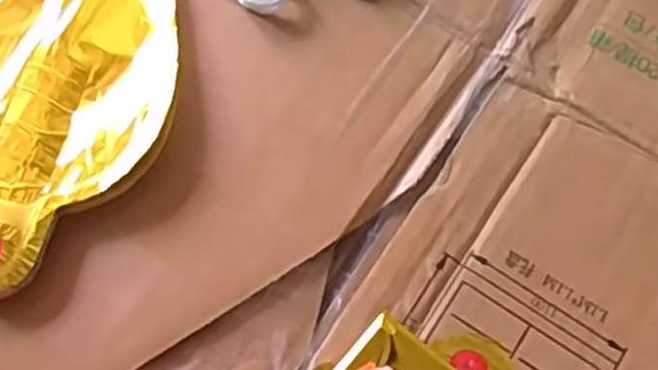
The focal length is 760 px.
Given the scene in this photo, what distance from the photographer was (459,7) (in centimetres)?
37.6

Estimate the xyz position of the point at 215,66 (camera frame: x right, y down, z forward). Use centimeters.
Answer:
(-5.2, -5.4, 34.9)

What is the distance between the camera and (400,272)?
32.2cm

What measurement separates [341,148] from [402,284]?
0.216ft

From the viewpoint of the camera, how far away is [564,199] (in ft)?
1.108

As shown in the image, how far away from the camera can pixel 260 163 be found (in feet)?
1.092

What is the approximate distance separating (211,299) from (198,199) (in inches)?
1.75

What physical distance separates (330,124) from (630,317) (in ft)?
0.497

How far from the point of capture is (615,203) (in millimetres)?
339

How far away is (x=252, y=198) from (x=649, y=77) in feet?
0.645

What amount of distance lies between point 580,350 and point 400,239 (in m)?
0.086

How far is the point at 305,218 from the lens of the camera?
0.324 m

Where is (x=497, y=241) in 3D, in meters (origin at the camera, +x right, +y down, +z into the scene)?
(0.072, 0.025, 0.329)

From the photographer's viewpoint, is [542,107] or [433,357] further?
[542,107]

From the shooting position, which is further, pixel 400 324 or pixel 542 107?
pixel 542 107

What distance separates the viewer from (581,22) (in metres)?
0.378

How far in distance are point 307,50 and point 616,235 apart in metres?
0.160

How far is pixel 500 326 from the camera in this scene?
0.317m

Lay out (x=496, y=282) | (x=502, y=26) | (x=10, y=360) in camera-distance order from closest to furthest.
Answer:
(x=10, y=360), (x=496, y=282), (x=502, y=26)

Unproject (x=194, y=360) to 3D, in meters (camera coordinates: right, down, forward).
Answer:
(-0.054, 0.071, 0.301)

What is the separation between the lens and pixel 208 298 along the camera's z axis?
0.307 m

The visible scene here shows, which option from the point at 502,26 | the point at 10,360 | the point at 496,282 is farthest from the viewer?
the point at 502,26
